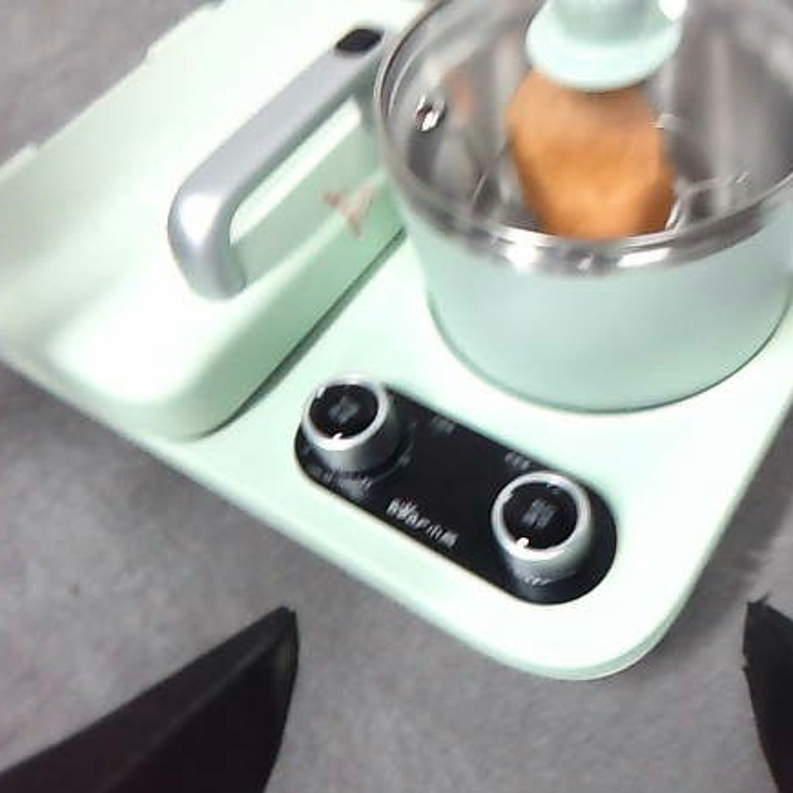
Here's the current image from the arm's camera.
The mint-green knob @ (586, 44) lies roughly 8.0 inches from the fingertips.
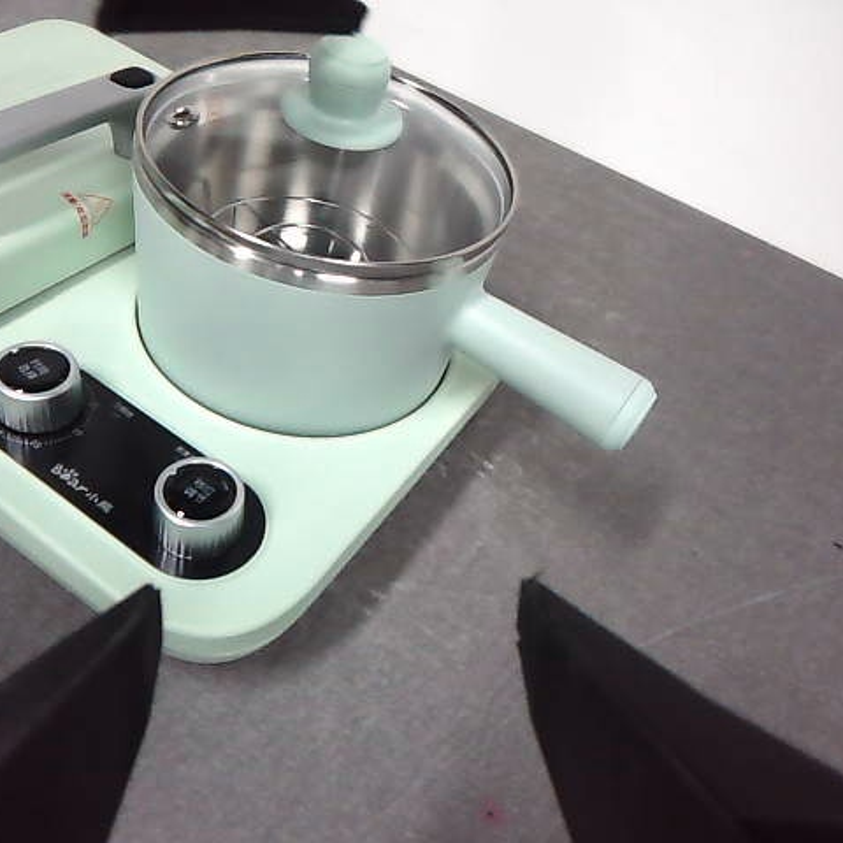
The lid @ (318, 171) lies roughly 9.2 inches from the fingertips.
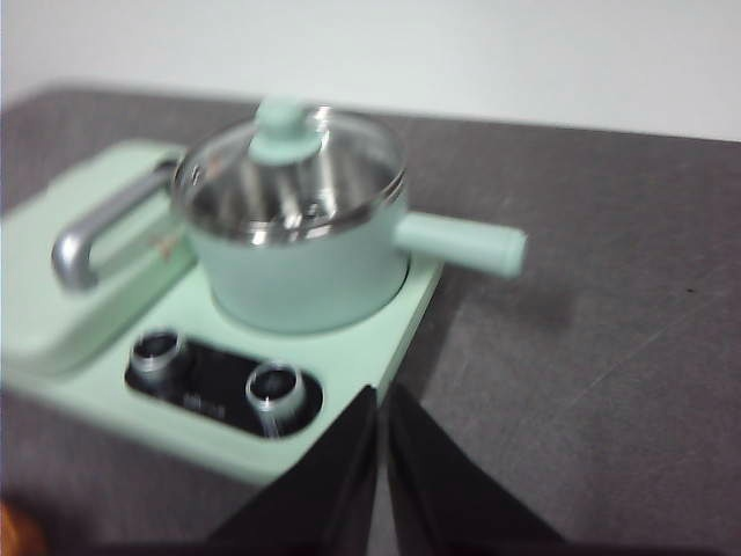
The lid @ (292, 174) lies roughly 9.6 inches from the fingertips.
